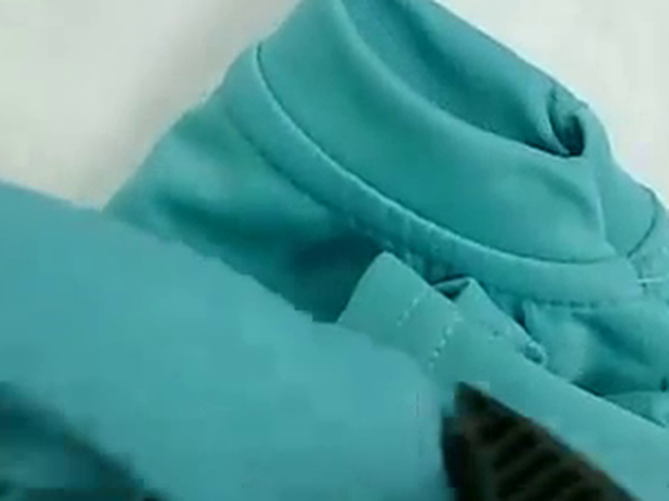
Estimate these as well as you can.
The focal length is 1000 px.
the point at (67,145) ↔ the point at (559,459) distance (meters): 0.13
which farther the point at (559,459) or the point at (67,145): point at (67,145)
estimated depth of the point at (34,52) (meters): 0.21
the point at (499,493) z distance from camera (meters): 0.11
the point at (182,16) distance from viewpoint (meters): 0.20
